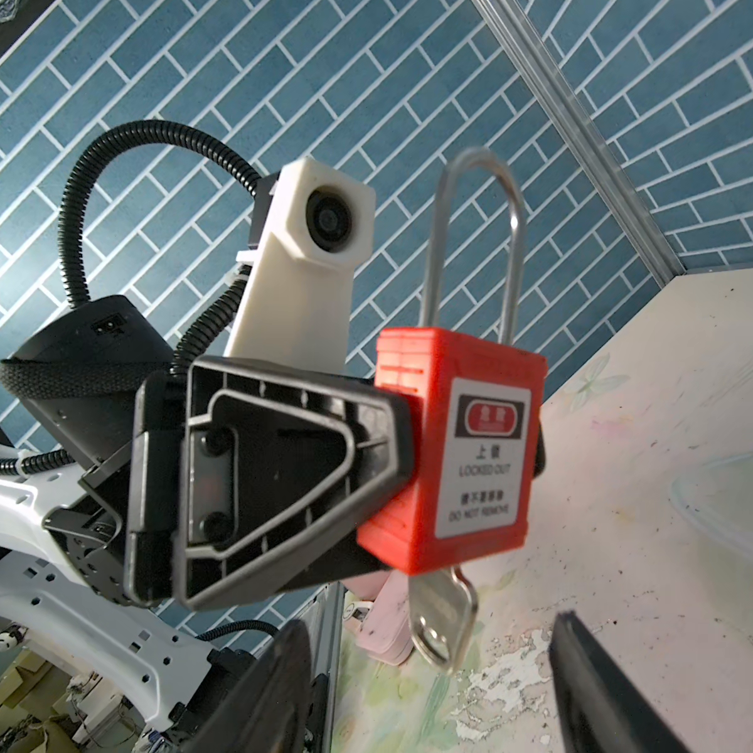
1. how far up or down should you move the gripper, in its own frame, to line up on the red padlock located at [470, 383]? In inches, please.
1.9 up
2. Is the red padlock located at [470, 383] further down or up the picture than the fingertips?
up
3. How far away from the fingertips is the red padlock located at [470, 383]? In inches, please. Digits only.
2.1
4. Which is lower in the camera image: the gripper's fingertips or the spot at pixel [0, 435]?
the gripper's fingertips
